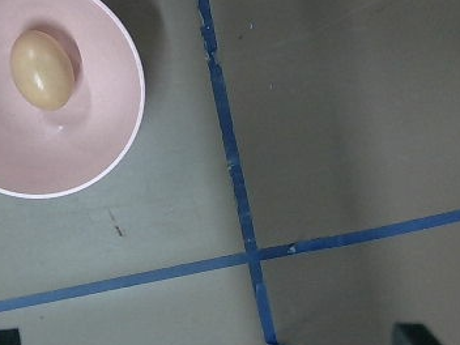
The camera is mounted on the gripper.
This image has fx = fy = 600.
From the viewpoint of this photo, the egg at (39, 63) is 424 mm away.
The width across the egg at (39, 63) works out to 41 mm.
